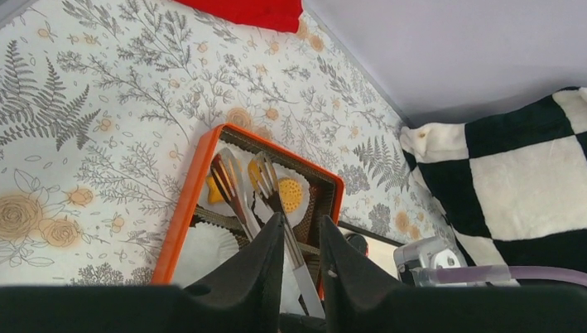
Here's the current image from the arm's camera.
Please compare pixel (433, 197) and pixel (353, 152) and say which is nearer to the camera. Reply in plain English.
Answer: Looks like pixel (353, 152).
So how far away from us is pixel (160, 172) in this picture? Reply in plain English.
Answer: Roughly 42.1 cm from the viewpoint.
how far past pixel (47, 79) is pixel (541, 40), depth-wise
Reply in plain English.
Answer: Approximately 11.1 cm.
Which is the closer of the two, pixel (117, 202) or pixel (384, 239)? Reply in plain English.
Answer: Pixel (117, 202) is the nearer one.
